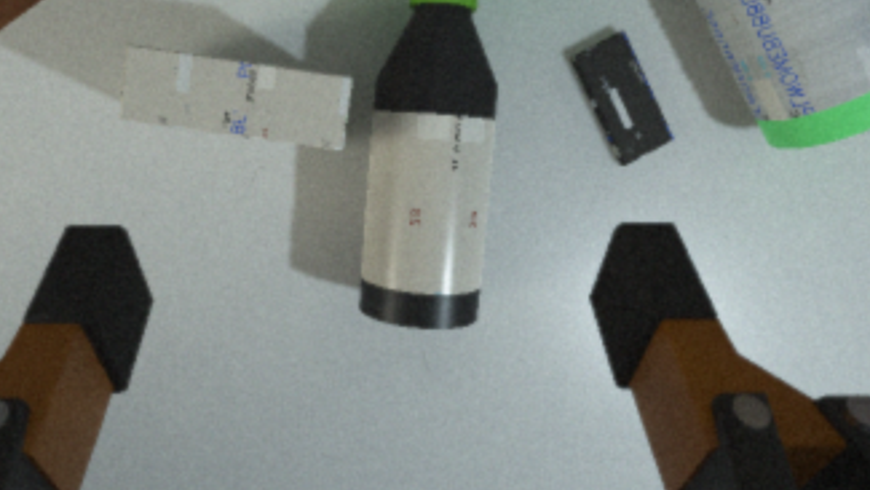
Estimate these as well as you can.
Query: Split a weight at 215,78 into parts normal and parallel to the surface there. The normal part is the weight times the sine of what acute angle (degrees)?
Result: 90
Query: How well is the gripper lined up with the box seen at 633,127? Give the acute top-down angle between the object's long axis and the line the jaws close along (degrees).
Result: 62
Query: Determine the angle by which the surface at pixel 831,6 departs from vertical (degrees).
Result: 72
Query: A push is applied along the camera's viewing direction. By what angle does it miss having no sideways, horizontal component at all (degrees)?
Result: 15
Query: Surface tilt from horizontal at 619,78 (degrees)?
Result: 0
